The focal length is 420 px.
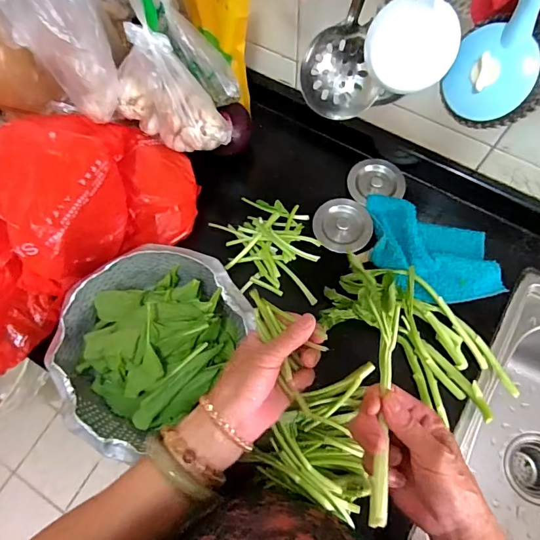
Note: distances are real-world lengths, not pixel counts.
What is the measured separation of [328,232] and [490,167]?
0.807 ft

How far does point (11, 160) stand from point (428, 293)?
0.523 meters

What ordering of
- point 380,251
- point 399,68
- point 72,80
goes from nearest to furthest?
point 399,68 < point 72,80 < point 380,251

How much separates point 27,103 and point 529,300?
759 mm

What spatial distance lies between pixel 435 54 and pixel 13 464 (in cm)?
161.4

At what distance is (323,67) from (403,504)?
382 millimetres

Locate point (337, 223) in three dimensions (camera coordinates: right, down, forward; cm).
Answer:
(10.2, -7.1, 62.6)

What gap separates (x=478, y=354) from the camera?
561mm

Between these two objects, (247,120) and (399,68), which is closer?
(399,68)

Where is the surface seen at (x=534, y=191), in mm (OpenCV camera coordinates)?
(372, -111, 584)

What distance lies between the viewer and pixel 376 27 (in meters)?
0.299

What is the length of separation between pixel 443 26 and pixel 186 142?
1.121 ft

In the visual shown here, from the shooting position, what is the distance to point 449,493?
321mm

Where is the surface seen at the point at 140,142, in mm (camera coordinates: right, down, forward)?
(-181, -178, 581)

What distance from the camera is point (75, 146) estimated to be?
1.450ft

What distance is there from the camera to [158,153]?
0.585m

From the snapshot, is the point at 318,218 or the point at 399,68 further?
the point at 318,218

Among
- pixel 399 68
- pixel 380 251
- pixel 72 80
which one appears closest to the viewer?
pixel 399 68

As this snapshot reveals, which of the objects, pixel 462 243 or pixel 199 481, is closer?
pixel 199 481

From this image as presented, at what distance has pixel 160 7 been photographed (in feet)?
1.562

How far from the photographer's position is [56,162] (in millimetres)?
422

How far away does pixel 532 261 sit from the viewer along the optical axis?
631 millimetres

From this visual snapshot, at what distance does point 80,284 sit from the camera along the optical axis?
507 mm
